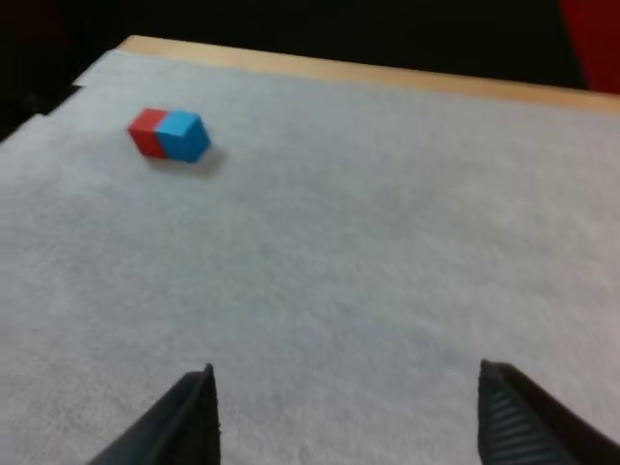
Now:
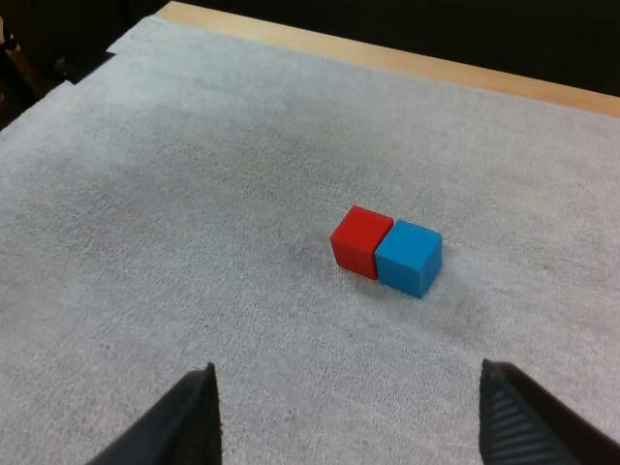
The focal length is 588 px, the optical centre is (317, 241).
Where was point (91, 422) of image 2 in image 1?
[86, 418]
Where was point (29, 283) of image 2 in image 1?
[17, 299]
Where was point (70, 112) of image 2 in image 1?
[44, 141]
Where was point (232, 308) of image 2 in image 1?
[212, 303]
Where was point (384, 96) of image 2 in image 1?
[339, 104]
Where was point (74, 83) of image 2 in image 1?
[45, 116]
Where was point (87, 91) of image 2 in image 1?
[59, 121]
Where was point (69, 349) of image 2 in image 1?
[60, 354]
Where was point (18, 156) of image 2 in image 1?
out of view
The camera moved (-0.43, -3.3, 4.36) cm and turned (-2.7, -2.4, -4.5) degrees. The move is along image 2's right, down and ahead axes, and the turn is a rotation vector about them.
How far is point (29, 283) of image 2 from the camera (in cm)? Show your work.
In image 1: (17, 299)
Lens distortion: small
Without the rotation = (17, 299) rotated by (2.7, 2.4, 4.5) degrees = (46, 248)
Disparity in y = 248 − 283 = -35 px
Pixels from centre = 248 − 241 = 7 px
Depth = (focal length × move down − pixels from centre × move ahead) / disparity = (588 × (-3.3) − 7 × 4.36) / (-35) = (-1940.4 − 30.52) / (-35) = -1970.92 / (-35) = 56.3 cm
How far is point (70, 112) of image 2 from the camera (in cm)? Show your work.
In image 1: (44, 141)
Lens distortion: small
Without the rotation = (44, 141) rotated by (2.7, 2.4, 4.5) degrees = (80, 94)
Disparity in y = 94 − 112 = -18 px
Pixels from centre = 94 − 241 = -147 px
Depth = (focal length × move down − pixels from centre × move ahead) / disparity = (588 × (-3.3) − (-147) × 4.36) / (-18) = (-1940.4 − (-640.92)) / (-18) = -1299.48 / (-18) = 72.2 cm
